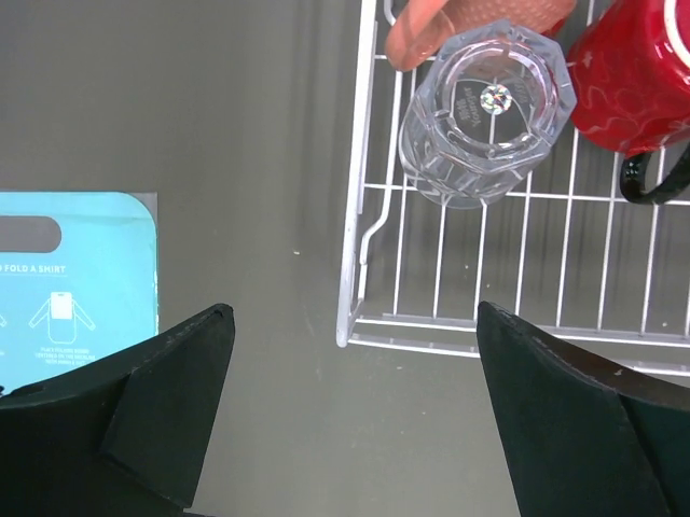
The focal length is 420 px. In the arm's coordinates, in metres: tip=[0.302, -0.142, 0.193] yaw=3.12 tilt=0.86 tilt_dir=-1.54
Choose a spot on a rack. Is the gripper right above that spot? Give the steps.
Rack: at (350, 270)
Going straight down, the gripper lands at: (371, 281)
Error right in the picture ≈ -0.004 m
Error up in the picture ≈ 0.014 m
Picture right, in the arm's axes = (cos(yaw), sin(yaw)) = (cos(3.12), sin(3.12)) = (-1.000, 0.022)
Picture up, in the arm's axes = (-sin(yaw), cos(yaw)) = (-0.022, -1.000)
Move = error right × picture right + error up × picture up = -0.004 × (-1.000, 0.022) + 0.014 × (-0.022, -1.000) = (0.004, -0.014) m
Target = tip + move = (0.302, -0.142) + (0.004, -0.014) = (0.306, -0.156) m
Length of the move = √(0.004² + (-0.014)²) = 0.015 m
Lined up (within 0.02 m)? 0.015 < 0.02, so yes
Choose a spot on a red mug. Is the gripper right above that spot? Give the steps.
Red mug: at (631, 75)
Going straight down, the gripper lands at: (371, 281)
Error right in the picture ≈ 0.129 m
Error up in the picture ≈ 0.105 m
Picture right, in the arm's axes = (cos(yaw), sin(yaw)) = (cos(3.12), sin(3.12)) = (-1.000, 0.022)
Picture up, in the arm's axes = (-sin(yaw), cos(yaw)) = (-0.022, -1.000)
Move = error right × picture right + error up × picture up = 0.129 × (-1.000, 0.022) + 0.105 × (-0.022, -1.000) = (-0.131, -0.102) m
Target = tip + move = (0.302, -0.142) + (-0.131, -0.102) = (0.171, -0.244) m
Length of the move = √((-0.131)² + (-0.102)²) = 0.166 m
Lined up (within 0.02 m)? 0.166 ≥ 0.02, so no
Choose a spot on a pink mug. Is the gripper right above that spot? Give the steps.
Pink mug: at (415, 32)
Going straight down, the gripper lands at: (371, 281)
Error right in the picture ≈ 0.027 m
Error up in the picture ≈ 0.131 m
Picture right, in the arm's axes = (cos(yaw), sin(yaw)) = (cos(3.12), sin(3.12)) = (-1.000, 0.022)
Picture up, in the arm's axes = (-sin(yaw), cos(yaw)) = (-0.022, -1.000)
Move = error right × picture right + error up × picture up = 0.027 × (-1.000, 0.022) + 0.131 × (-0.022, -1.000) = (-0.030, -0.130) m
Target = tip + move = (0.302, -0.142) + (-0.030, -0.130) = (0.272, -0.272) m
Length of the move = √((-0.030)² + (-0.130)²) = 0.133 m
Lined up (within 0.02 m)? 0.133 ≥ 0.02, so no
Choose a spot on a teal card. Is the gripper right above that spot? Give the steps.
Teal card: at (76, 280)
Going straight down, the gripper lands at: (371, 281)
Error right in the picture ≈ -0.248 m
Error up in the picture ≈ 0.001 m
Picture right, in the arm's axes = (cos(yaw), sin(yaw)) = (cos(3.12), sin(3.12)) = (-1.000, 0.022)
Picture up, in the arm's axes = (-sin(yaw), cos(yaw)) = (-0.022, -1.000)
Move = error right × picture right + error up × picture up = -0.248 × (-1.000, 0.022) + 0.001 × (-0.022, -1.000) = (0.248, -0.006) m
Target = tip + move = (0.302, -0.142) + (0.248, -0.006) = (0.550, -0.148) m
Length of the move = √(0.248² + (-0.006)²) = 0.248 m
Lined up (within 0.02 m)? 0.248 ≥ 0.02, so no
